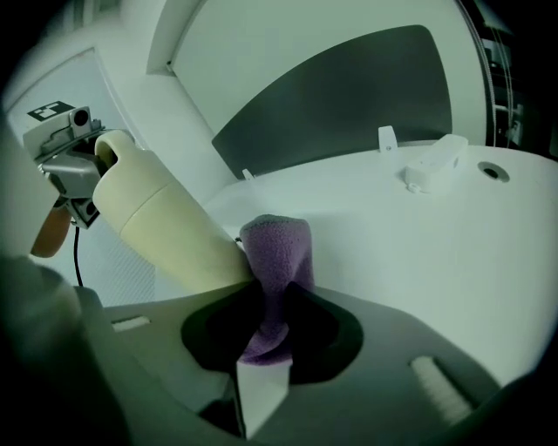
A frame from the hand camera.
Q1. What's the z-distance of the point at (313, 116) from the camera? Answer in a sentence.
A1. In camera coordinates, the point at (313, 116) has a depth of 278 mm.

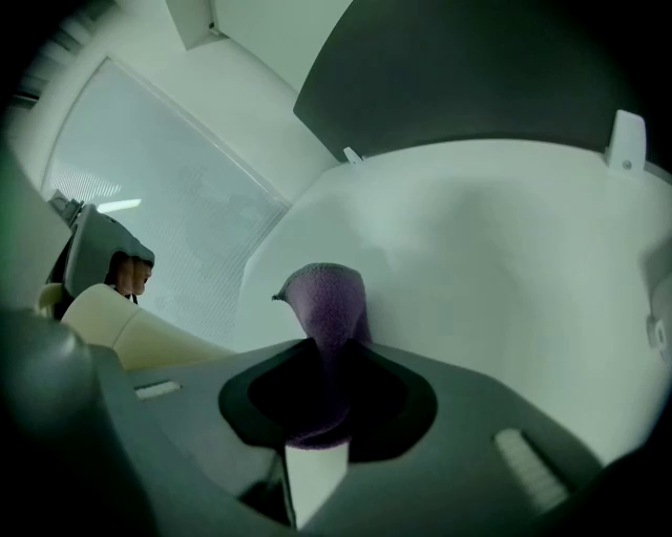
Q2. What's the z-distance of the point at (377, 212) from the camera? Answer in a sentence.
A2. In camera coordinates, the point at (377, 212) has a depth of 236 mm.

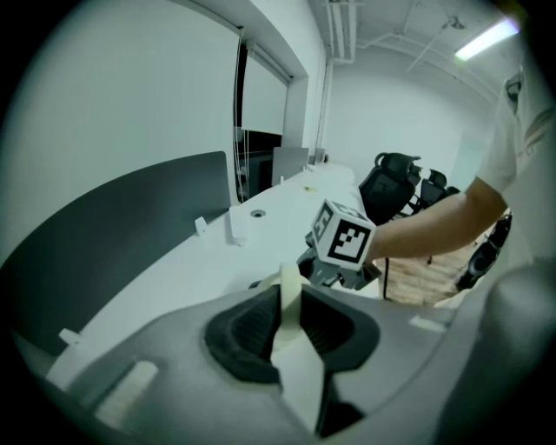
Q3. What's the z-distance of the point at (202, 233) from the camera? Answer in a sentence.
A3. In camera coordinates, the point at (202, 233) has a depth of 416 mm.

